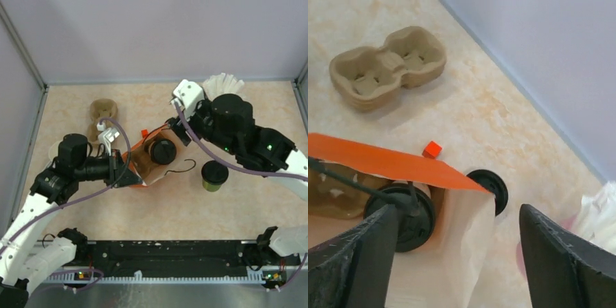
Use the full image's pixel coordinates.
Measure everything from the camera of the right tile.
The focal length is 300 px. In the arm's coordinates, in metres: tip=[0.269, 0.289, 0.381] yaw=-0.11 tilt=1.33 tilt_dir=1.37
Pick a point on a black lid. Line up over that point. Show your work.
Black lid: at (409, 220)
Spot straight below the gripper: (379, 277)
Gap right in the image ≈ 0.013 m
Gap up in the image ≈ 0.052 m
Image right, in the arm's axes = (cos(yaw), sin(yaw)) = (cos(-0.11), sin(-0.11)) = (0.994, -0.110)
Image up, in the arm's axes = (-sin(yaw), cos(yaw)) = (0.110, 0.994)
Move = gap right × image right + gap up × image up = 0.013 × (0.994, -0.110) + 0.052 × (0.110, 0.994) = (0.019, 0.050) m
New position = tip + move = (0.269, 0.289) + (0.019, 0.050) = (0.288, 0.339) m
Length of the move = √(0.019² + 0.050²) = 0.053 m
Lined up already (within 0.02 m)? 0.053 ≥ 0.02, so no
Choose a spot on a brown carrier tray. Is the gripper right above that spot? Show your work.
Brown carrier tray: at (329, 190)
Spot straight below the gripper: (379, 277)
Gap right in the image ≈ -0.091 m
Gap up in the image ≈ 0.111 m
Image right, in the arm's axes = (cos(yaw), sin(yaw)) = (cos(-0.11), sin(-0.11)) = (0.994, -0.110)
Image up, in the arm's axes = (-sin(yaw), cos(yaw)) = (0.110, 0.994)
Move = gap right × image right + gap up × image up = -0.091 × (0.994, -0.110) + 0.111 × (0.110, 0.994) = (-0.078, 0.120) m
New position = tip + move = (0.269, 0.289) + (-0.078, 0.120) = (0.191, 0.409) m
Length of the move = √((-0.078)² + 0.120²) = 0.143 m
Lined up (within 0.02 m)? 0.143 ≥ 0.02, so no
